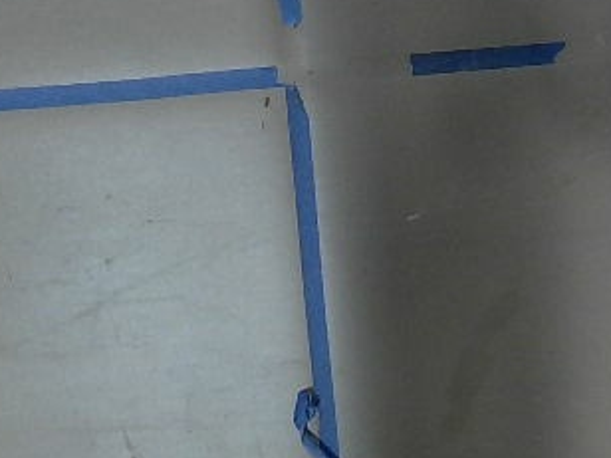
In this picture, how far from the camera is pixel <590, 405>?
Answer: 471 mm
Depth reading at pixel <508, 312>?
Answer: 462 mm
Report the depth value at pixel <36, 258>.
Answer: 464 mm
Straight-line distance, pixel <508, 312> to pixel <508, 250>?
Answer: 32 mm
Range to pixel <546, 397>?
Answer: 471 mm
